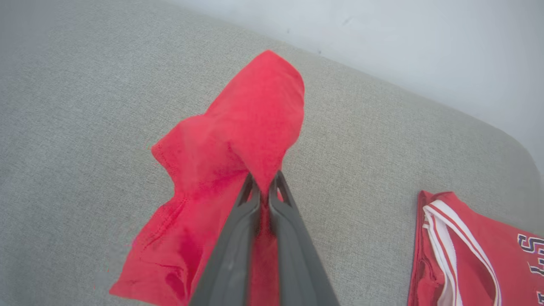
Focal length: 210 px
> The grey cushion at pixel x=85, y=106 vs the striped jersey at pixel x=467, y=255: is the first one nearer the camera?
No
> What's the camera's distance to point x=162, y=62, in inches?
12
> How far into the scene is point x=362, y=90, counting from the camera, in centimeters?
34
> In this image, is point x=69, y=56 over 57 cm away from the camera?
No
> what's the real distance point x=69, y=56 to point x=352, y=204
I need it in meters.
0.43
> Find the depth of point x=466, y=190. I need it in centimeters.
28
